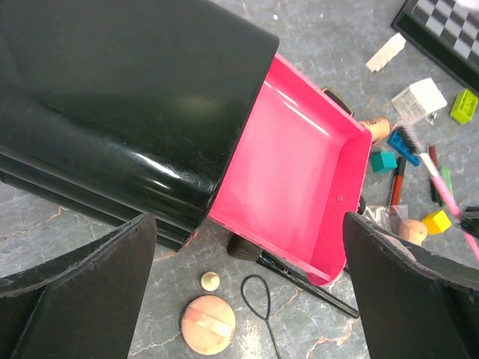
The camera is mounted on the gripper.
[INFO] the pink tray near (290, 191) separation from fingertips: 172 mm
